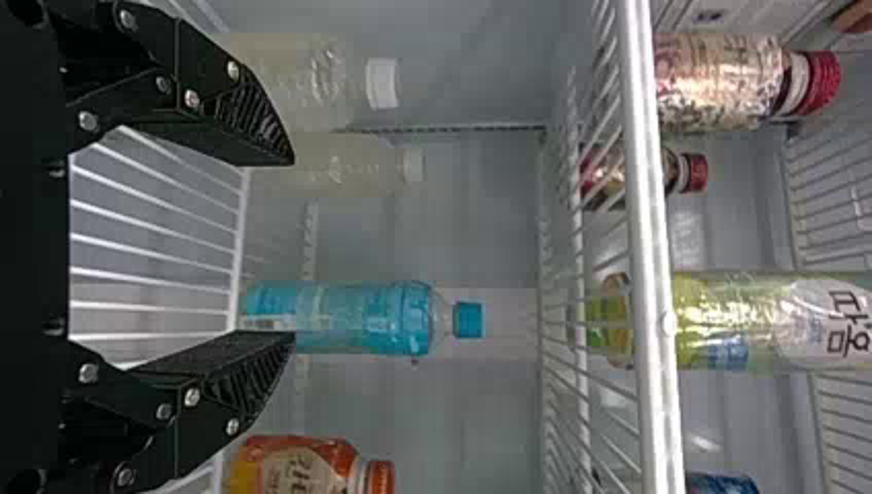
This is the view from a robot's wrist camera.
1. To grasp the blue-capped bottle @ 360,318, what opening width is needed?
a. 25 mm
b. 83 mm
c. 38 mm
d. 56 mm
d
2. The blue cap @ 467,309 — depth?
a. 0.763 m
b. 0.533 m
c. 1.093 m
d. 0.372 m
d
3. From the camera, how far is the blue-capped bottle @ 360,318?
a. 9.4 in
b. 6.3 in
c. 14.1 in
c
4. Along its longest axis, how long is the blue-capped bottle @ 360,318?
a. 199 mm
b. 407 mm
a
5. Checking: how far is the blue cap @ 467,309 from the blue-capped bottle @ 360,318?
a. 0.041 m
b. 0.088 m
b
